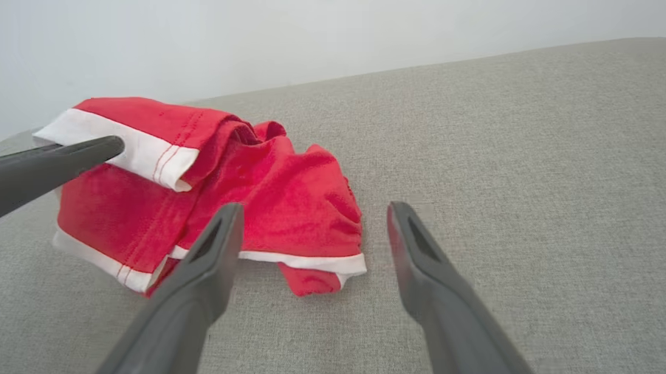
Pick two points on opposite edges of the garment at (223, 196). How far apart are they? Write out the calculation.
True span ≈ 18.0 cm
Edge pixels: (60, 194), (354, 198)
Apparent span = sqrt((354 - 60)^2 + (198 - 194)^2) = 294 px
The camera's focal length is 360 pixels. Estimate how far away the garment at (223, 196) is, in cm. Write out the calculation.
Depth = focal length * true span / apparent span = 360 * 18.0 / 294 = 22.0 cm
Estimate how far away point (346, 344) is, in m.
0.204
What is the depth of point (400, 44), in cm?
57.5
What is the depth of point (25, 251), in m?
0.314
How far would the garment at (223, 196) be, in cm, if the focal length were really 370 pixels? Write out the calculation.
Depth = focal length * true span / apparent span = 370 * 18.0 / 294 = 22.7 cm
